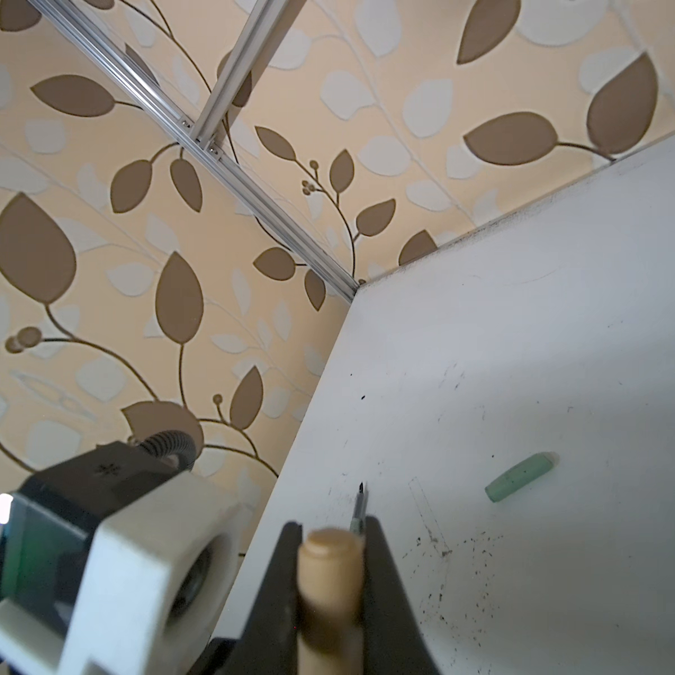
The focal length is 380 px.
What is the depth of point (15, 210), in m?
0.54
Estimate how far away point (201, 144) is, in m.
0.69
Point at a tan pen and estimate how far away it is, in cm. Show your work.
Position in the image: (329, 589)
Edges: (298, 601), (361, 601)
Size in the image = 361 - 298 = 63 px
Real size ≈ 1.2 cm
Distance = focal length × real size / size in the image = 380 × 1.2 / 63 = 7.2 cm
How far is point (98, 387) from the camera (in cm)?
55.9
